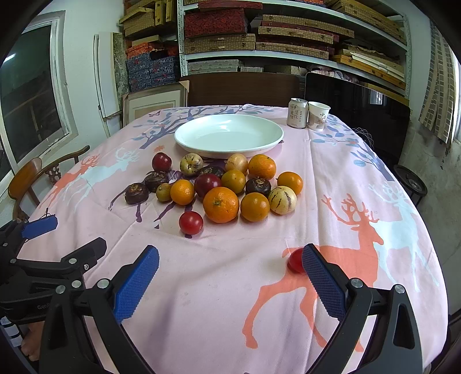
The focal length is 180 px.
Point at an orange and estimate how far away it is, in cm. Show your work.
Pixel: (219, 201)
Edges: (213, 188), (229, 221)
Span in the image = √((229 - 213)² + (221 - 188)²) = 37 px
Actual span ≈ 4.4 cm
Distance from the camera = focal length × actual span / span in the image = 180 × 4.4 / 37 = 21.4 cm
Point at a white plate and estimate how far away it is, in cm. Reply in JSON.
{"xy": [216, 135], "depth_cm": 43.8}
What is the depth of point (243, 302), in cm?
14.8
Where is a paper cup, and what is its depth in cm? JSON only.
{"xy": [319, 110], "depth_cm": 43.8}
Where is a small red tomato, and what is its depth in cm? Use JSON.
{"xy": [191, 221], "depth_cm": 20.6}
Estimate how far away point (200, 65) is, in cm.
108.7
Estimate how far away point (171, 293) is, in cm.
15.4
